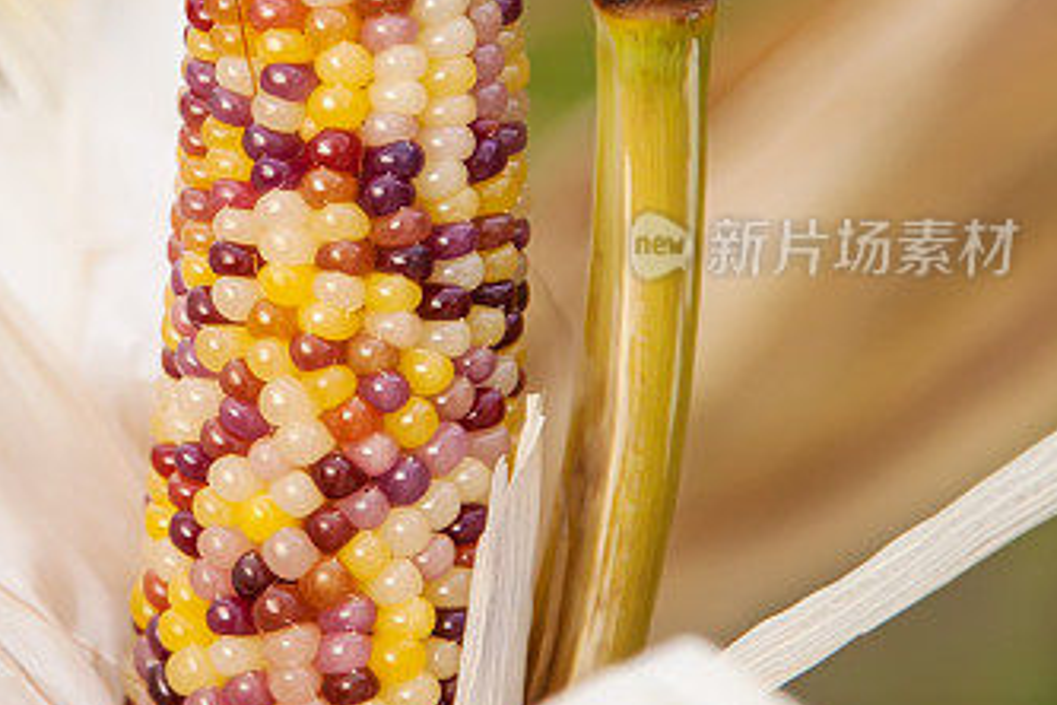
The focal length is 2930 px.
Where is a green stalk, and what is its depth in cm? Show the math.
Pixel: (626, 341)
Endpoints: (588, 665), (671, 4)
Size in the image = sqrt((671 - 588)**2 + (665 - 4)**2) = 666 px
Real size ~ 7.6 cm
Depth = focal length * real size / size in the image = 2930 * 7.6 / 666 = 33.4 cm
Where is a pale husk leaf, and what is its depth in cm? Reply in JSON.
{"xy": [944, 544], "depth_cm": 31.7}
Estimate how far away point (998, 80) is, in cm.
47.4
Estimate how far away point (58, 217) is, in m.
0.389
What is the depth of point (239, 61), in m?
0.321
